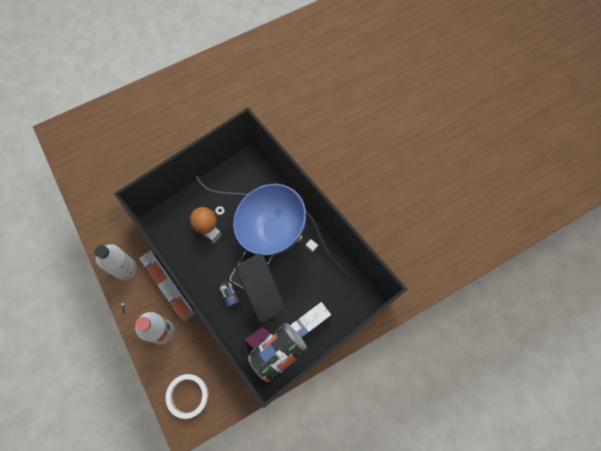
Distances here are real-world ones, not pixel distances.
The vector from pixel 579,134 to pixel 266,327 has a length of 42.3 in.
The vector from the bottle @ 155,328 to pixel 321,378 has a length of 36.2 in.
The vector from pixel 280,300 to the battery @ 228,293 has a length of 5.8 in.
